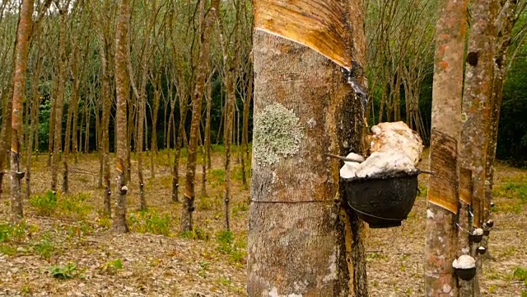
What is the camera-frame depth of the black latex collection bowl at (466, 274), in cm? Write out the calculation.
Edges: (455, 274), (476, 272)
Real size parallel to the image plane: about 13.6 cm
Size in the image = sqrt((476 - 455)^2 + (274 - 272)^2) = 21 px
Focal length: about 500 px
Depth = focal length * real size / size in the image = 500 * 13.6 / 21 = 323.8 cm
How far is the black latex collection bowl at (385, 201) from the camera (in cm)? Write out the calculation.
Edges: (343, 188), (418, 188)
Real size parallel to the image plane: about 21.4 cm
Size in the image = 418 - 343 = 75 px
Depth = focal length * real size / size in the image = 500 * 21.4 / 75 = 142.7 cm
